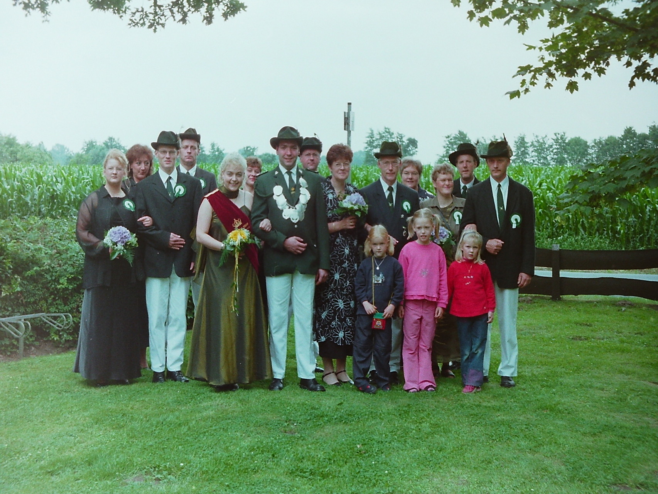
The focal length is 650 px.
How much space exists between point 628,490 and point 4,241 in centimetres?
521

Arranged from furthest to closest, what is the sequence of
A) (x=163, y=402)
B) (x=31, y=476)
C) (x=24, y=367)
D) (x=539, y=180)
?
(x=539, y=180), (x=24, y=367), (x=163, y=402), (x=31, y=476)

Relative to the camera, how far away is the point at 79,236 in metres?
4.86

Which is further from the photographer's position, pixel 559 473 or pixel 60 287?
pixel 60 287

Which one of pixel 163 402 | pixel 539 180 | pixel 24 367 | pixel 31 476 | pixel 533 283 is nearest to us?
pixel 31 476

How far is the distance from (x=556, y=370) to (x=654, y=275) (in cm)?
472

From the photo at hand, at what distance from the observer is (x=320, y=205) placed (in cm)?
486

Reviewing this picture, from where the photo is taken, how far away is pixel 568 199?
4918 mm

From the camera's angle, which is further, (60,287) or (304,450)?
(60,287)

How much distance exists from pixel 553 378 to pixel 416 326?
1.22 metres

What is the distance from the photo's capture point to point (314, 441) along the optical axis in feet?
12.0

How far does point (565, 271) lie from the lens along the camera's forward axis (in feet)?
34.2

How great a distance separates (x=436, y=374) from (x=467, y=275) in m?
0.98

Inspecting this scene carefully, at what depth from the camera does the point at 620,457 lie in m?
3.45

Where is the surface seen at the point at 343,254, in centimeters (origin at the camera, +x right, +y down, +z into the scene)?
(11, 6, 502)

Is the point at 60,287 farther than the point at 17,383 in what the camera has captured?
Yes

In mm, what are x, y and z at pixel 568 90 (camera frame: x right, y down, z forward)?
(1723, -1129, 4699)

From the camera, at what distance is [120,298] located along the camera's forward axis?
16.1 feet

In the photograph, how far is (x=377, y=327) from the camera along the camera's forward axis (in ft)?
15.9

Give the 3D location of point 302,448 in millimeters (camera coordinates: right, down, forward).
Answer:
(-141, 1091, 3541)

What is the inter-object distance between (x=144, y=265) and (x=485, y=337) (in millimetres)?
2652

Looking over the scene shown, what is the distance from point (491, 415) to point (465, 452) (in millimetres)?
754

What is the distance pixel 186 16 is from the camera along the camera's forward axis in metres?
4.12
